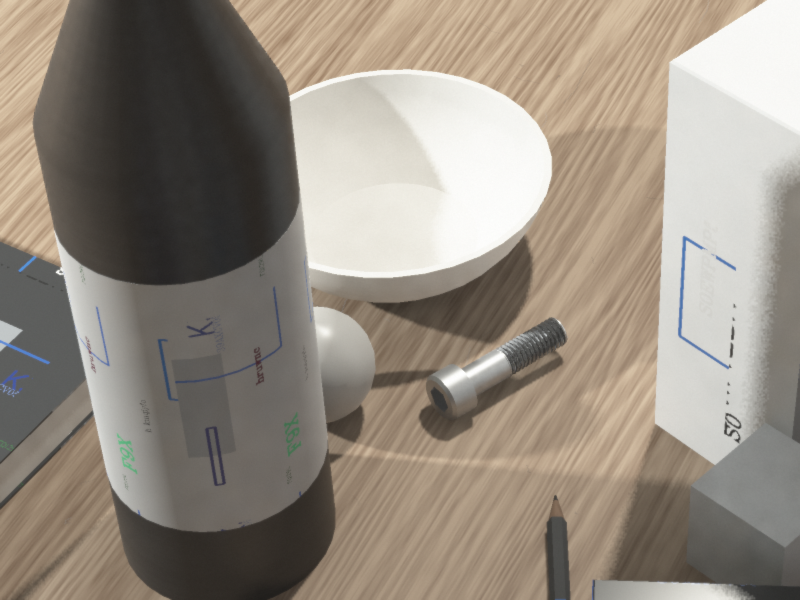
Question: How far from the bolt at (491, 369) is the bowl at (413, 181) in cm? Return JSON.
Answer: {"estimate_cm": 12.4}

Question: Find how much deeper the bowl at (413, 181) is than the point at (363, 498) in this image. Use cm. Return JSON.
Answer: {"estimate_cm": 12.0}

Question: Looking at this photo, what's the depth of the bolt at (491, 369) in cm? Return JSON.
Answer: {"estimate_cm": 78.4}

